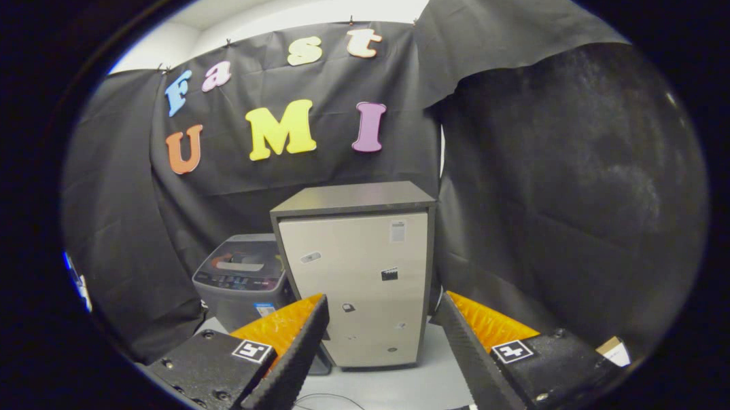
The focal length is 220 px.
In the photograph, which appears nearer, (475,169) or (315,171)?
(475,169)

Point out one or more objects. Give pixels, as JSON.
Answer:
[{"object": "thin black cable", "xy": [327, 409]}, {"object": "pale floor", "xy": [416, 385]}, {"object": "tall cabinet", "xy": [361, 284]}, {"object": "small grey top-loading washing machine", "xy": [242, 278]}]

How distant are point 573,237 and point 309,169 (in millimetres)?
982

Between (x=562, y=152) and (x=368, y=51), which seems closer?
(x=562, y=152)

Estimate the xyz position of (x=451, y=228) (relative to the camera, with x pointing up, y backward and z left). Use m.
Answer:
(-0.114, -0.880, -0.368)

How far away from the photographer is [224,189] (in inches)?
36.28

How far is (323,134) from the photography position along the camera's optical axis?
90.3cm

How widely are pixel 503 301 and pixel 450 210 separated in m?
0.481

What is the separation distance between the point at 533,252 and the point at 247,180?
1.154 metres

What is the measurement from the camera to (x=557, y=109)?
0.940 ft

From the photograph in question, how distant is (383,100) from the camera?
0.882 metres

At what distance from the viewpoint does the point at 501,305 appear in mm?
577

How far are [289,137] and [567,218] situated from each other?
1.043 metres

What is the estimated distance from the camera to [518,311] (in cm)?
49.0

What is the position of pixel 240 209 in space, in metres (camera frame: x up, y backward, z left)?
(-0.020, -0.954, 0.619)

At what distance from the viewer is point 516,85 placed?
378 millimetres

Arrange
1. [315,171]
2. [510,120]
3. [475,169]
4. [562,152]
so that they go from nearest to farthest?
[562,152] → [510,120] → [475,169] → [315,171]

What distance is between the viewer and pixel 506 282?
1.869ft
